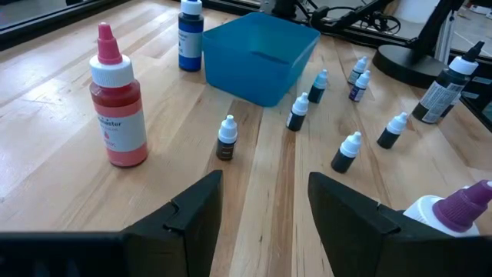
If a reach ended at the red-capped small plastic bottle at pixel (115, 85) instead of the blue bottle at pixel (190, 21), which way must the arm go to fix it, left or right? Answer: right
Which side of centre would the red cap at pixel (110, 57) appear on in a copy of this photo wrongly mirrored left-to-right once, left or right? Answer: right
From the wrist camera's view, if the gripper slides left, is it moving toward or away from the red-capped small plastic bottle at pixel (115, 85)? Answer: toward
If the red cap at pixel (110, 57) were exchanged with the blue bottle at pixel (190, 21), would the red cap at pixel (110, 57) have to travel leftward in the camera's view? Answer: no
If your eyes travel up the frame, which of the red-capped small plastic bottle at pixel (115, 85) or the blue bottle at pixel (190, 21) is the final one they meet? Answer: the blue bottle
